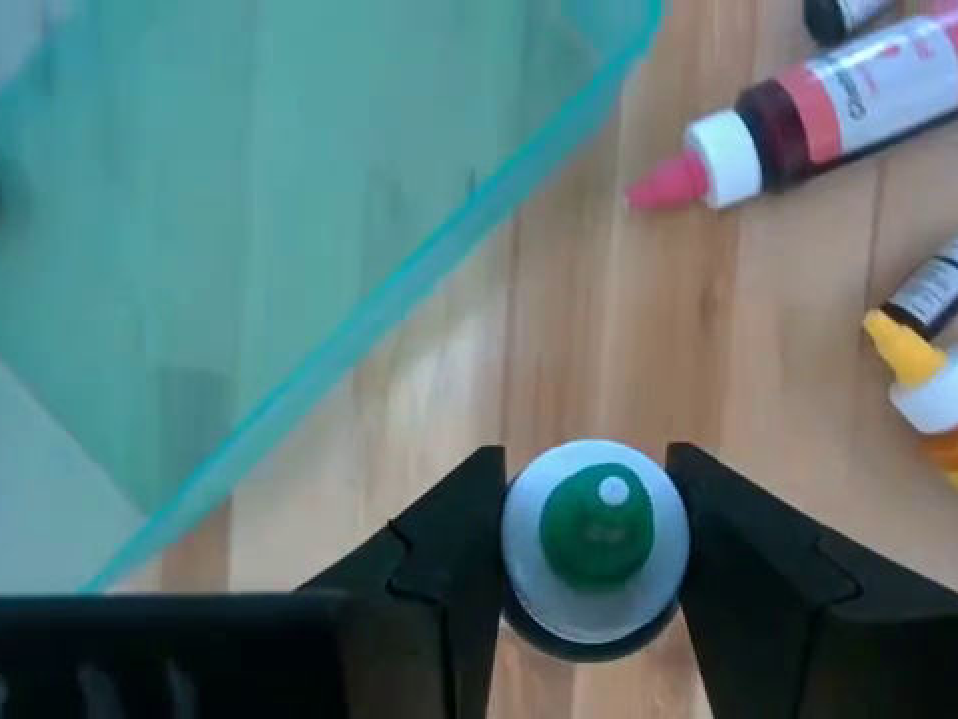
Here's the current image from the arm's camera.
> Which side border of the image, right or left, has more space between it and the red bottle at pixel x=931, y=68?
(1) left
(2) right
(1) left
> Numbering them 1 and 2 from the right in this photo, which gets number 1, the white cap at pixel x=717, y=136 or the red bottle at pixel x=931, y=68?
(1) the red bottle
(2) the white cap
(1) the red bottle
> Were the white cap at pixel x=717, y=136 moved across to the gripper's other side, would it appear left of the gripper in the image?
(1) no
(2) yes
(2) yes
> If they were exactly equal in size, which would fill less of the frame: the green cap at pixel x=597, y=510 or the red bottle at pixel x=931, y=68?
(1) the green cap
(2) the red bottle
(2) the red bottle
